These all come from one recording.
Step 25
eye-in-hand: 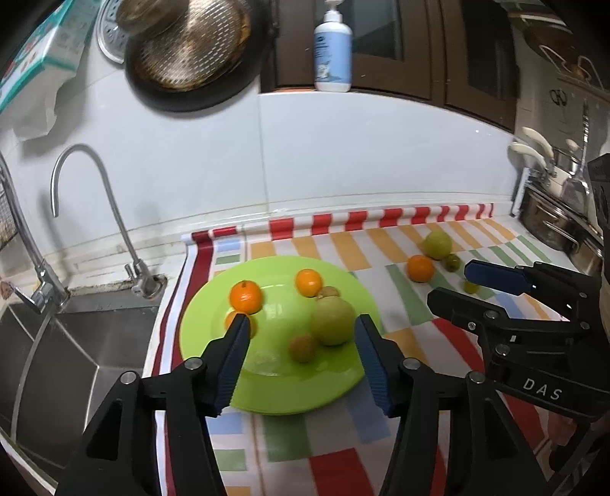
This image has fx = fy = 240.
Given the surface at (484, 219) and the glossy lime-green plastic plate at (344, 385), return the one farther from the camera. the surface at (484, 219)
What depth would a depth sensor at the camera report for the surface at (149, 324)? 28.1 cm
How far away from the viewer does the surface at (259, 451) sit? 14.6 cm
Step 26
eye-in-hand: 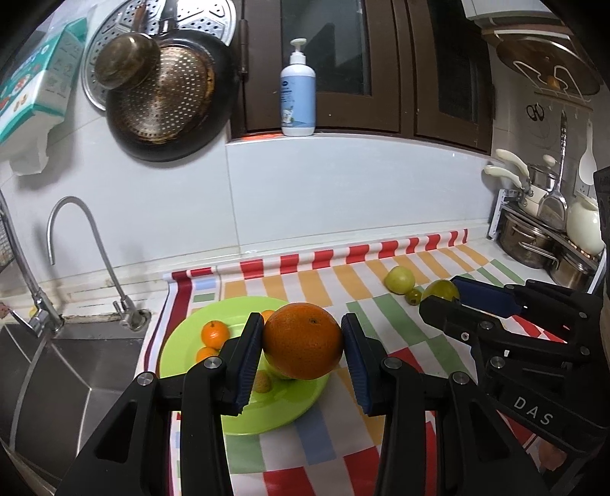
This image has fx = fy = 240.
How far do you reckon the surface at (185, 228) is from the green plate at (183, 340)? 20.2 cm
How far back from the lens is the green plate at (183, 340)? 28.4 cm
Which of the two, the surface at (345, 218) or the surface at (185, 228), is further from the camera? the surface at (345, 218)
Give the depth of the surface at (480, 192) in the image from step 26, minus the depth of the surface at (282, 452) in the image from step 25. 35.8 cm
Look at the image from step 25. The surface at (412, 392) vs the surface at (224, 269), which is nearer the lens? the surface at (412, 392)
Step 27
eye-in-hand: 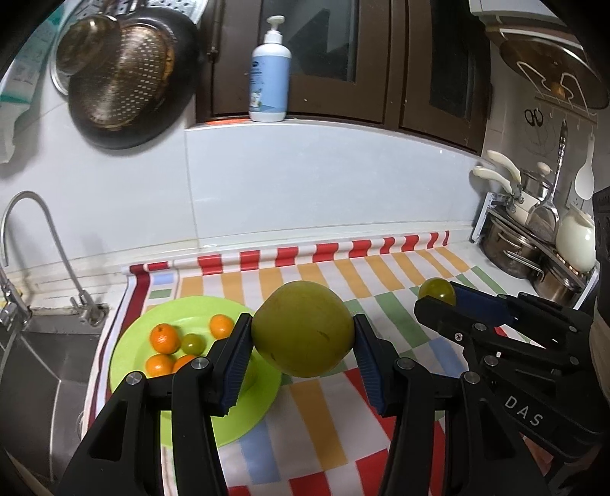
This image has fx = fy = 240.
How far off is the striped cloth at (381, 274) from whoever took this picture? 42.7 cm
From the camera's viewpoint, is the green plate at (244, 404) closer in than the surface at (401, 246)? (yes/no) yes
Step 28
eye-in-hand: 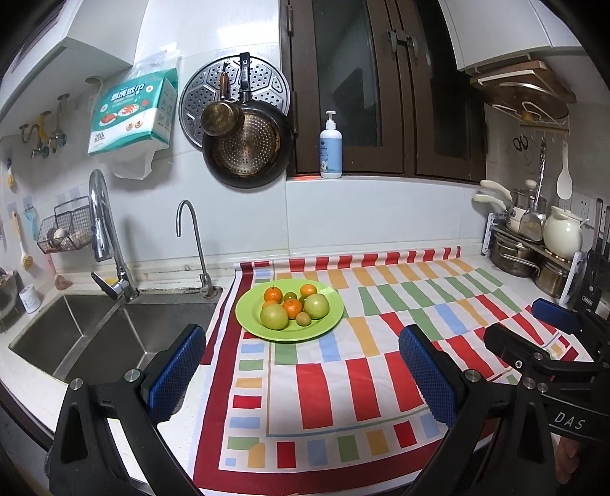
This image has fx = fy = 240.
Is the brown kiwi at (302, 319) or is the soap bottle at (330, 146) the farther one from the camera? the soap bottle
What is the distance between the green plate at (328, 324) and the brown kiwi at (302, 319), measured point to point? 4.9 cm
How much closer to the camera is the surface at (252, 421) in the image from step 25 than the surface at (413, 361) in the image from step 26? 9.6 cm
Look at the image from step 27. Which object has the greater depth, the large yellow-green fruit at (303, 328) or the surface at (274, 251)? the surface at (274, 251)
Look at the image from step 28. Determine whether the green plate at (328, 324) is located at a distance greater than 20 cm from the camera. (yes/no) yes
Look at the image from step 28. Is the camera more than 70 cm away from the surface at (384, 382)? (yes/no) no
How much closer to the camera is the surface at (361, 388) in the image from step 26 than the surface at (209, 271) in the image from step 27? 31.9 cm
